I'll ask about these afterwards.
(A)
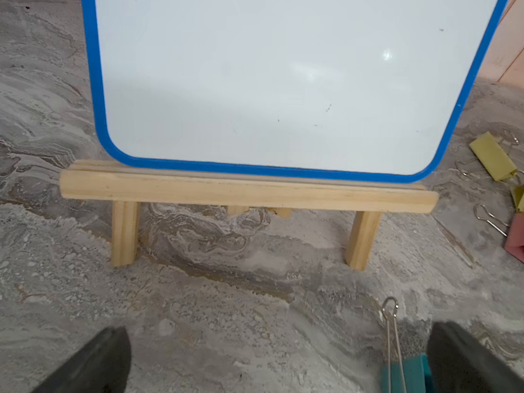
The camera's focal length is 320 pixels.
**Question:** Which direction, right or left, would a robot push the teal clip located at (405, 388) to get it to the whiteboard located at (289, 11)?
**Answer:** Left.

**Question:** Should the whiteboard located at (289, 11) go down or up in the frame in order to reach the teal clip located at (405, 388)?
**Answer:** Down.

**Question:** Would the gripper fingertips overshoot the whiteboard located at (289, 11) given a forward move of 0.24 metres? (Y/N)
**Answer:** Y.

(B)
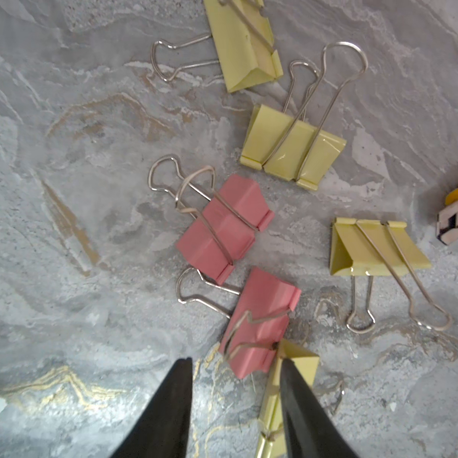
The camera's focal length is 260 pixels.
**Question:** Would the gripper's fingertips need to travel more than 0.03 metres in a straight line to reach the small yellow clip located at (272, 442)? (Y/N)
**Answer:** Y.

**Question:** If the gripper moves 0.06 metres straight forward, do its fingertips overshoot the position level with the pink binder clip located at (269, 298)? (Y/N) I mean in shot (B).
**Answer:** Y.

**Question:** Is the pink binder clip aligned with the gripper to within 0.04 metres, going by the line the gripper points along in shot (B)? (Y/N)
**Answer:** Y.

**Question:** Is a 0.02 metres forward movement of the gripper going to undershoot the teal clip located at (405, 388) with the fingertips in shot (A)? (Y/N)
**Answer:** Y.

